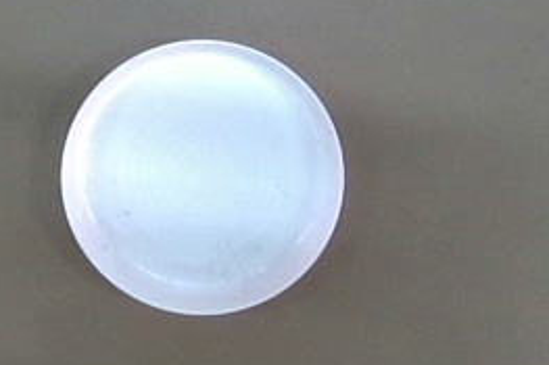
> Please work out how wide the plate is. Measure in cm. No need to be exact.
18
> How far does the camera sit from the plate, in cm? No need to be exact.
54
